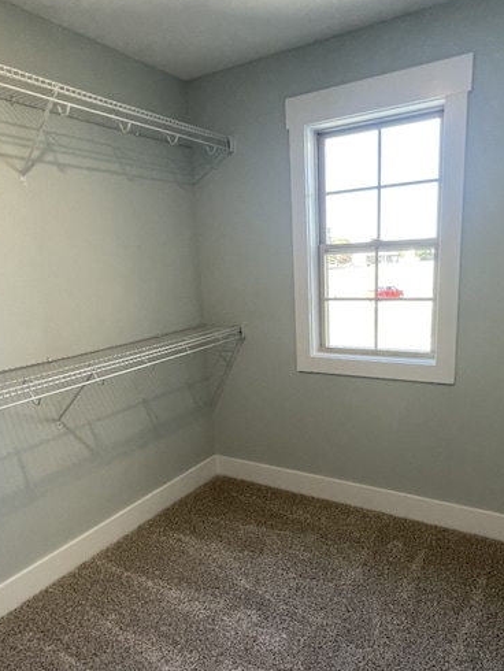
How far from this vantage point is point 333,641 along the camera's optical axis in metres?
1.58

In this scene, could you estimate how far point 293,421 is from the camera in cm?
266

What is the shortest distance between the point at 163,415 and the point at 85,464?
0.55m

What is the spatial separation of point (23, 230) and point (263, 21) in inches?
53.8

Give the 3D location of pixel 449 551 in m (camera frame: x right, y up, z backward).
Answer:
(0.95, -1.04, -2.05)

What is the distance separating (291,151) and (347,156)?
289 mm

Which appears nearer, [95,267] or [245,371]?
[95,267]

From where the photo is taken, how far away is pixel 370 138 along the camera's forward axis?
236 cm

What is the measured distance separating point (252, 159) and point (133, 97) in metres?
0.66

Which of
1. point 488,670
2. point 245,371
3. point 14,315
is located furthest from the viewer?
point 245,371

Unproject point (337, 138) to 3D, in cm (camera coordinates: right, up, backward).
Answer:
(44, 98, -244)

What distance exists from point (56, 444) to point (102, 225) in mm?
1047

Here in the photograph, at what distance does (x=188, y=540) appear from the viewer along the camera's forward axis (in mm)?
2264

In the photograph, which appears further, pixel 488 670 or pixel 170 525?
pixel 170 525

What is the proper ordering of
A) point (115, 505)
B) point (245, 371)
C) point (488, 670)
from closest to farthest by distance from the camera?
point (488, 670) → point (115, 505) → point (245, 371)

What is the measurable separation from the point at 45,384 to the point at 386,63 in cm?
202

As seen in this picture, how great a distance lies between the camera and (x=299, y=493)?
2.66 metres

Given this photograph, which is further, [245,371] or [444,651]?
[245,371]

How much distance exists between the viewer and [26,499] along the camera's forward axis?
1924 mm

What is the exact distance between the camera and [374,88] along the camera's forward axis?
2.19 meters

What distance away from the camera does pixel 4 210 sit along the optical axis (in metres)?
1.89

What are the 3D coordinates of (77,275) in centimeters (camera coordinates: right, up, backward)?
(-79, 25, -215)

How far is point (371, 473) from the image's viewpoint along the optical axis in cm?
243
